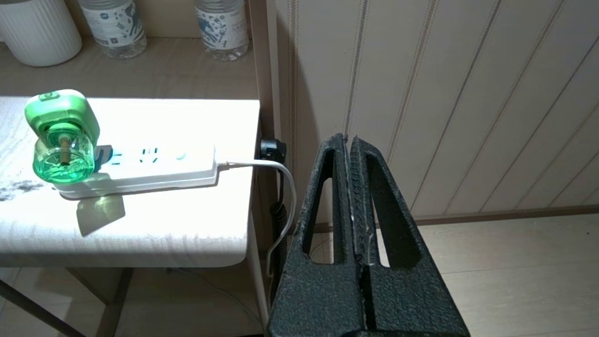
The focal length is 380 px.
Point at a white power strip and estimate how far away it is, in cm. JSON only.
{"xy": [161, 167], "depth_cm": 40.0}
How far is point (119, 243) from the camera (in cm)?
38.6
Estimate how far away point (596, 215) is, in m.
1.26
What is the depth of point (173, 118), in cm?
46.2
